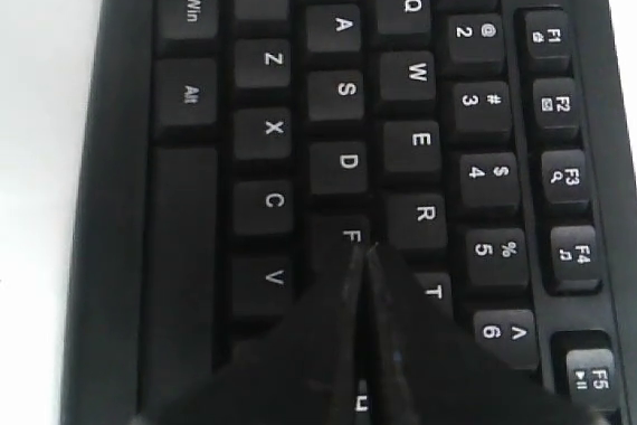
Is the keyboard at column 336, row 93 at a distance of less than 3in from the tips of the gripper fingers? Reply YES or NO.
YES.
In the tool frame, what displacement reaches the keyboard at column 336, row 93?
Left 0.2in, then up 1.5in, then forward 1.6in.
